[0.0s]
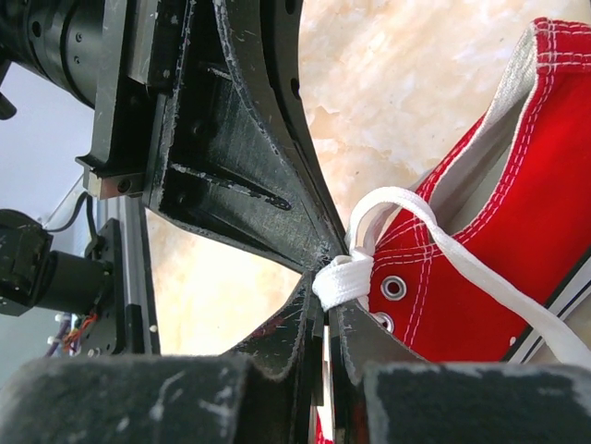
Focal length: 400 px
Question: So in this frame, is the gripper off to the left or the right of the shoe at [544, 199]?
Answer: Left.

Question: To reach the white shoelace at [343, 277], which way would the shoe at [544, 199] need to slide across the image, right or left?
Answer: Left.

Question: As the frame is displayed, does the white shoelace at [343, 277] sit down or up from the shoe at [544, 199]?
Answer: Down.

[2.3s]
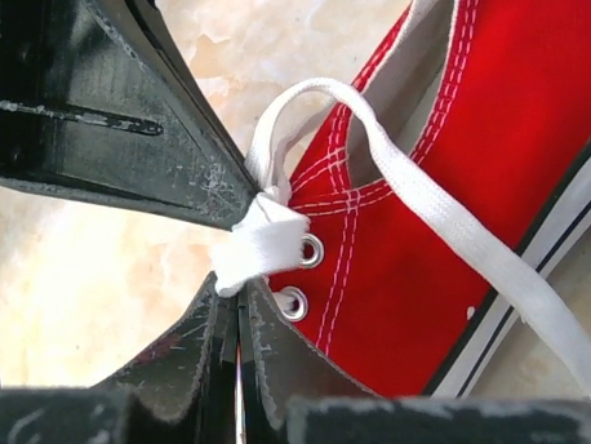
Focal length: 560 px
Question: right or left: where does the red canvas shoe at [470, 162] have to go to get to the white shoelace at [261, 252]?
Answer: Left.

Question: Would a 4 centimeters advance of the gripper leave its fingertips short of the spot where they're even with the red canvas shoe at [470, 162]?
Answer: No.

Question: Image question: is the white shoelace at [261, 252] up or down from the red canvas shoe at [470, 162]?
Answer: Down.

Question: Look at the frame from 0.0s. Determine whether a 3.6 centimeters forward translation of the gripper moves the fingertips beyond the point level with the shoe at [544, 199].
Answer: Yes.

